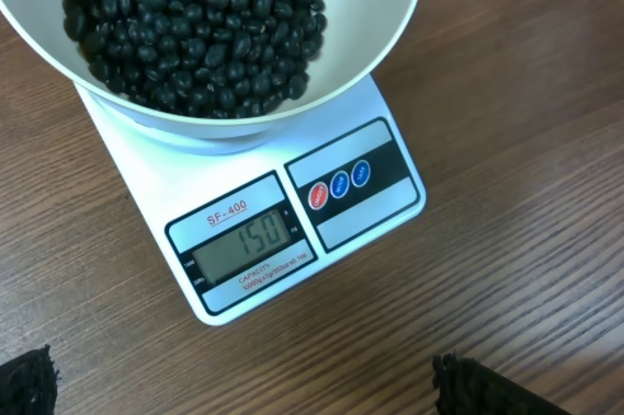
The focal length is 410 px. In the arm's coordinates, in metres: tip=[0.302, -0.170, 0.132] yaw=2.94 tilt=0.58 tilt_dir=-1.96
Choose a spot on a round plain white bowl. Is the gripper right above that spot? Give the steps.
Round plain white bowl: pixel (366, 20)
Spot straight below the gripper: (224, 318)
Error right in the image: about 0.058 m
Error up in the image: about 0.137 m
Image right, in the arm's axes = (cos(yaw), sin(yaw)) = (cos(2.94), sin(2.94)) = (-0.980, 0.200)
Image up, in the arm's axes = (-sin(yaw), cos(yaw)) = (-0.200, -0.980)
Move = error right * image right + error up * image up = 0.058 * (-0.980, 0.200) + 0.137 * (-0.200, -0.980) = (-0.084, -0.123) m
Goal = tip + move = (0.302, -0.170) + (-0.084, -0.123) = (0.218, -0.293) m
Distance to move = sqrt((-0.084)^2 + (-0.123)^2) = 0.149 m
Lined up (within 0.02 m)? 0.149 >= 0.02, so no
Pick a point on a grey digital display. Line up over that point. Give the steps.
Grey digital display: pixel (259, 236)
Spot straight below the gripper: (224, 318)
Error right in the image: about 0.017 m
Error up in the image: about 0.044 m
Image right, in the arm's axes = (cos(yaw), sin(yaw)) = (cos(2.94), sin(2.94)) = (-0.980, 0.200)
Image up, in the arm's axes = (-sin(yaw), cos(yaw)) = (-0.200, -0.980)
Move = error right * image right + error up * image up = 0.017 * (-0.980, 0.200) + 0.044 * (-0.200, -0.980) = (-0.025, -0.040) m
Goal = tip + move = (0.302, -0.170) + (-0.025, -0.040) = (0.277, -0.210) m
Distance to move = sqrt((-0.025)^2 + (-0.040)^2) = 0.047 m
Lined up before moving (within 0.02 m)? 0.047 >= 0.02, so no
